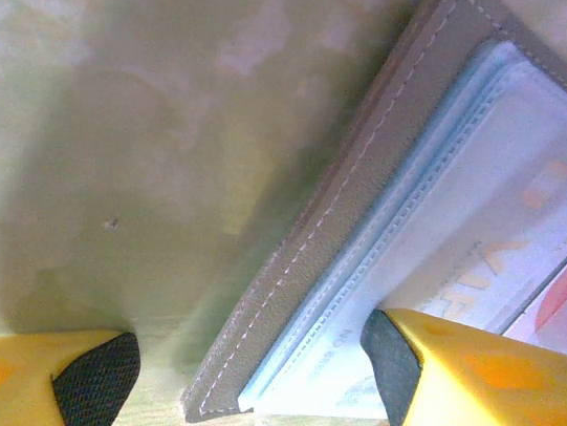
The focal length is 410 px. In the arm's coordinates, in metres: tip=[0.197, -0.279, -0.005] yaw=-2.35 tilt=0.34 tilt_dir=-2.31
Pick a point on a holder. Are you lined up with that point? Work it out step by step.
Holder: at (365, 158)
Going straight down, the gripper lands at: (243, 302)
Gap right in the picture ≈ 0.017 m
Gap up in the picture ≈ 0.042 m
Picture right, in the arm's axes = (cos(yaw), sin(yaw)) = (cos(-2.35), sin(-2.35)) = (-0.703, -0.711)
Picture up, in the arm's axes = (-sin(yaw), cos(yaw)) = (0.711, -0.703)
Move = gap right * picture right + gap up * picture up = 0.017 * (-0.703, -0.711) + 0.042 * (0.711, -0.703) = (0.018, -0.042) m
Target = tip + move = (0.197, -0.279) + (0.018, -0.042) = (0.215, -0.321) m
Length of the move = sqrt(0.018^2 + (-0.042)^2) = 0.046 m
Lined up (within 0.02 m)? 0.046 >= 0.02, so no
